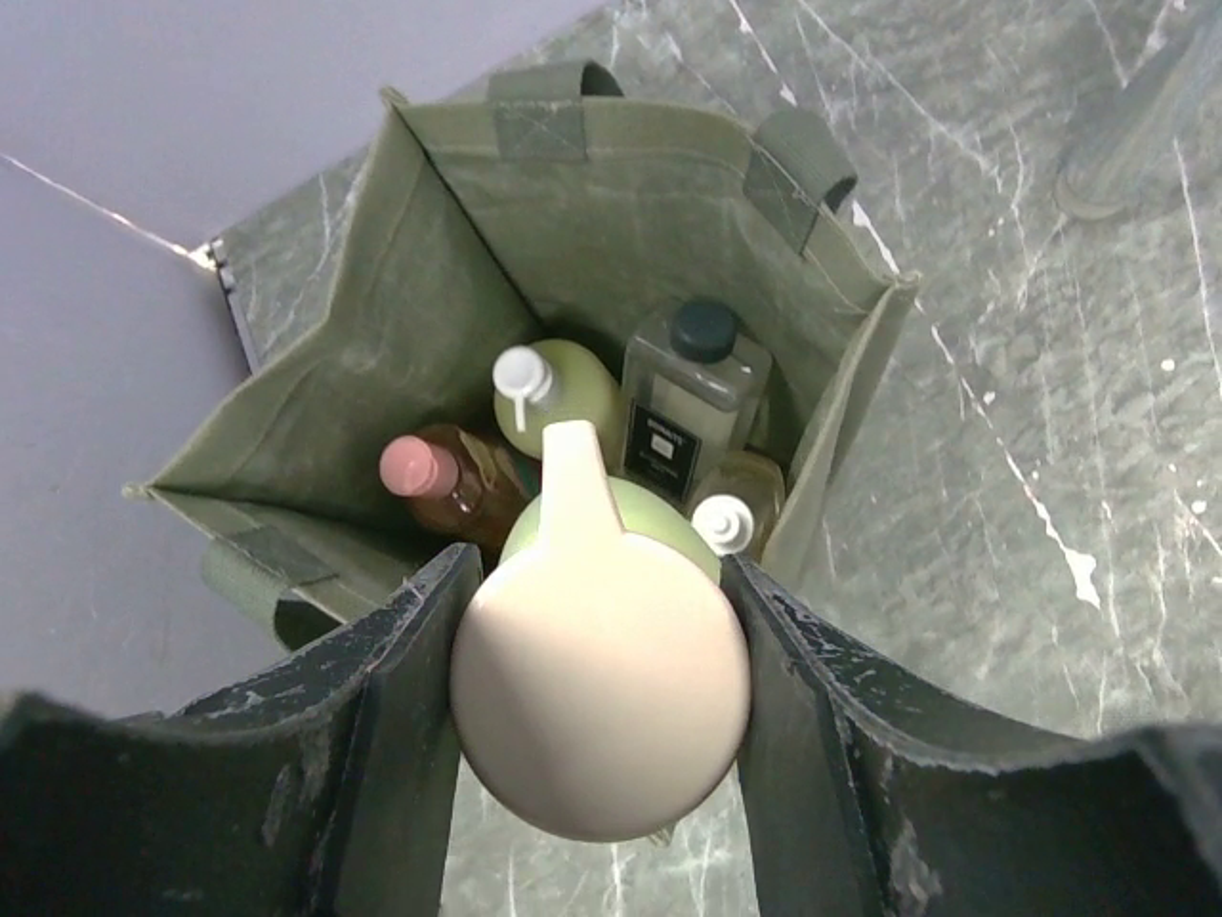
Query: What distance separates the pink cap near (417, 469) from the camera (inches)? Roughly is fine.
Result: I'd estimate 15 in.
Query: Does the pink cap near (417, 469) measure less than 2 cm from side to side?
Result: nope
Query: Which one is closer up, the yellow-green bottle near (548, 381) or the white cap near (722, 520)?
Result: The nearer one is the white cap.
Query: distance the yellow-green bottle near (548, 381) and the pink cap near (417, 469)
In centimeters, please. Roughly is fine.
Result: Approximately 9 cm.
